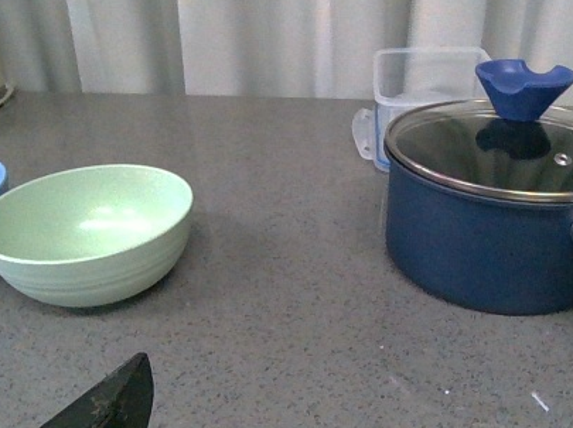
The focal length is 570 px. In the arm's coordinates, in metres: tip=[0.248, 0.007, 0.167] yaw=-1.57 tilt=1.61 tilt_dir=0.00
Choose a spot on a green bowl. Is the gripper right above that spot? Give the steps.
Green bowl: pixel (82, 236)
Spot straight below the gripper: below the picture
Gap right in the picture ≈ -0.196 m
Gap up in the picture ≈ 0.298 m
Picture right, in the arm's axes = (cos(yaw), sin(yaw)) = (cos(-1.57), sin(-1.57)) = (0.001, -1.000)
Picture up, in the arm's axes = (-sin(yaw), cos(yaw)) = (1.000, 0.001)
Move = gap right × picture right + gap up × picture up = -0.196 × (0.001, -1.000) + 0.298 × (1.000, 0.001) = (0.298, 0.196) m
New position = tip + move = (0.248, 0.007) + (0.298, 0.196) = (0.546, 0.203) m
Length of the move = √(0.298² + 0.196²) = 0.357 m
Lined up (within 0.02 m)? 0.357 ≥ 0.02, so no
